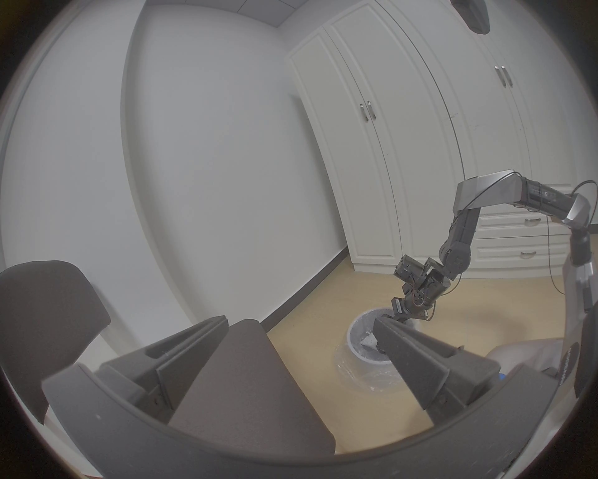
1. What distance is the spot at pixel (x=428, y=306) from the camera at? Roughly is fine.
The depth of the spot at pixel (x=428, y=306) is 30 cm.
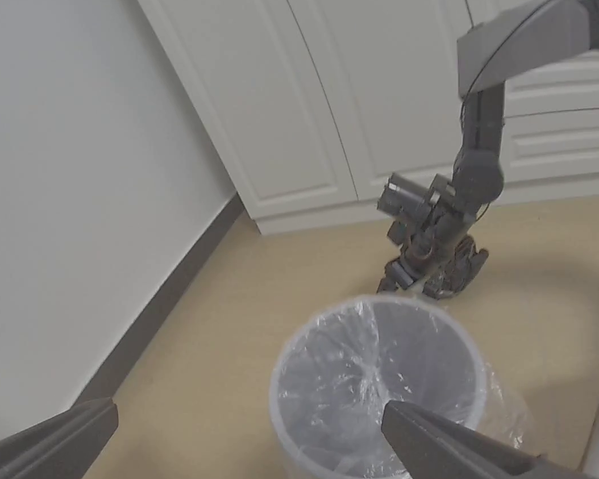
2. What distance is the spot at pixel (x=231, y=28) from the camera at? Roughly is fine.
The depth of the spot at pixel (x=231, y=28) is 69 cm.
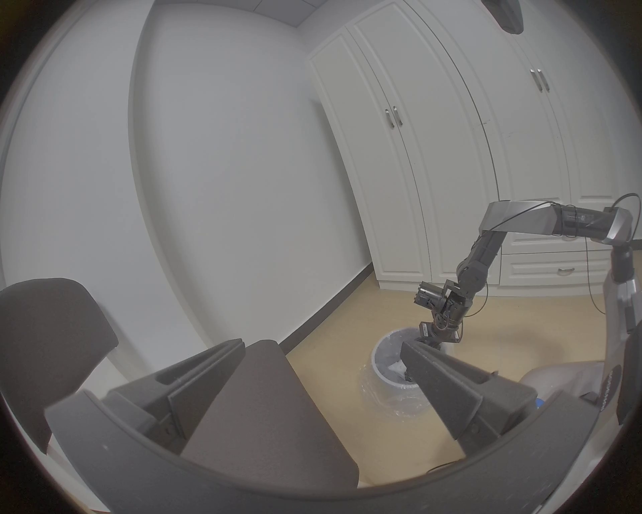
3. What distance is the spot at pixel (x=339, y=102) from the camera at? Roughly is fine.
The depth of the spot at pixel (x=339, y=102) is 82 cm.
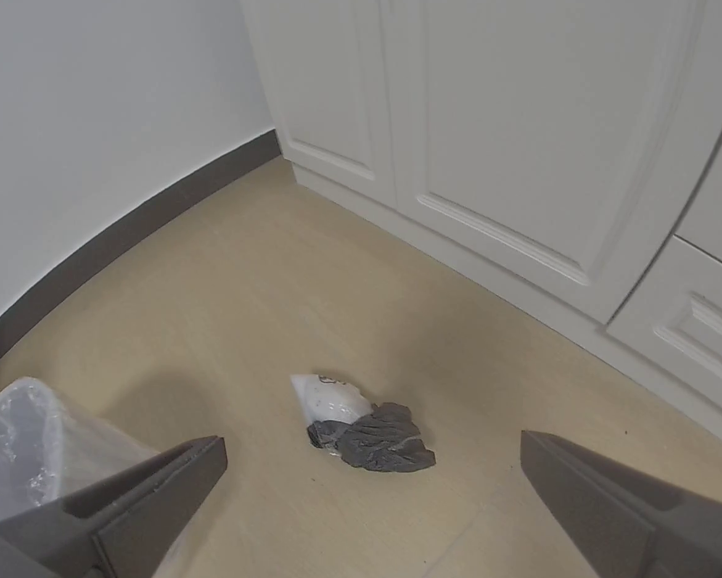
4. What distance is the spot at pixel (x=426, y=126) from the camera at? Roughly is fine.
The depth of the spot at pixel (x=426, y=126) is 41 cm.
